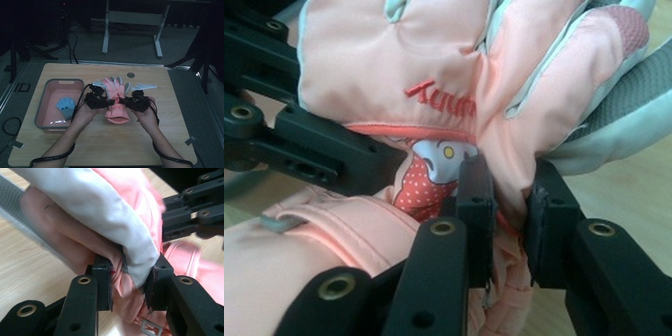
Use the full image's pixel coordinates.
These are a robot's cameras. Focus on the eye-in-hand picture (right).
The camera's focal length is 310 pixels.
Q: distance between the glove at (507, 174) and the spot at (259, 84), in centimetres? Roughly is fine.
It's about 10 centimetres.
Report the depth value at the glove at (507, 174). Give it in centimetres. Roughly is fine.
The depth is 9 centimetres.
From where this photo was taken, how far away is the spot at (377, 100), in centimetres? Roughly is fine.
Its depth is about 9 centimetres.
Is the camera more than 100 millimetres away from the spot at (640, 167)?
yes
